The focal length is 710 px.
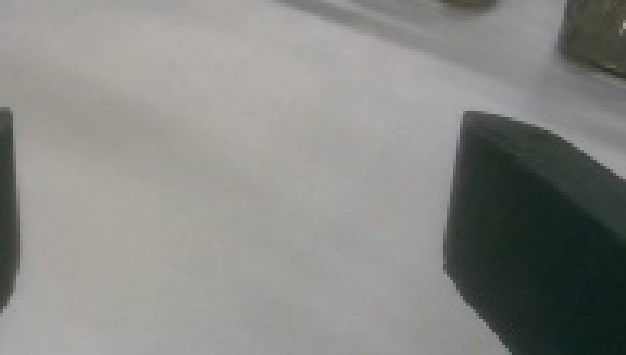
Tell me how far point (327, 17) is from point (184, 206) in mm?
93

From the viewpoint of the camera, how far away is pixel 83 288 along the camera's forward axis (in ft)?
0.652

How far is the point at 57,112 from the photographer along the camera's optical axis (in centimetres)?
23.9

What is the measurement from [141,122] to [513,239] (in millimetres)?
165

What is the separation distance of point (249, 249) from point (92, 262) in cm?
4.6

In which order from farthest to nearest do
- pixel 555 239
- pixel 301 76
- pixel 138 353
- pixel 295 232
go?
pixel 301 76
pixel 295 232
pixel 138 353
pixel 555 239

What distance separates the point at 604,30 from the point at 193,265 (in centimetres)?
13.9

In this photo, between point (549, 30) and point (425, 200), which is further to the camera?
point (549, 30)

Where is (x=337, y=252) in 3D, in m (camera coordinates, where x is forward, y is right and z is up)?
(0.204, 0.006, -0.020)

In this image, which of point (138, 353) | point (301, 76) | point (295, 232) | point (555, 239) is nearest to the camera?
point (555, 239)

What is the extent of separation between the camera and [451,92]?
236 millimetres

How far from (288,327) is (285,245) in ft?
0.080

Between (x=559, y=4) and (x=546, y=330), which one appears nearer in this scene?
(x=546, y=330)

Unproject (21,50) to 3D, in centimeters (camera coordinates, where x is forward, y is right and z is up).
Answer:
(25.9, -11.4, 4.9)

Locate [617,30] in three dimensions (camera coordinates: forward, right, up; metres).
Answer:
(0.222, 0.086, 0.043)

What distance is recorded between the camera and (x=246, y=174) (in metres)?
0.221

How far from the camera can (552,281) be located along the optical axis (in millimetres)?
88

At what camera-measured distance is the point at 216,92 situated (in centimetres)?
24.1

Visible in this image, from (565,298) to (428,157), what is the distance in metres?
0.138

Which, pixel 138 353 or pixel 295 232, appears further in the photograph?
pixel 295 232

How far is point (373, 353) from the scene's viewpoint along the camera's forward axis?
18.7cm

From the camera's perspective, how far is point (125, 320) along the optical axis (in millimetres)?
193

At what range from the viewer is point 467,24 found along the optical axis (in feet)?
0.835
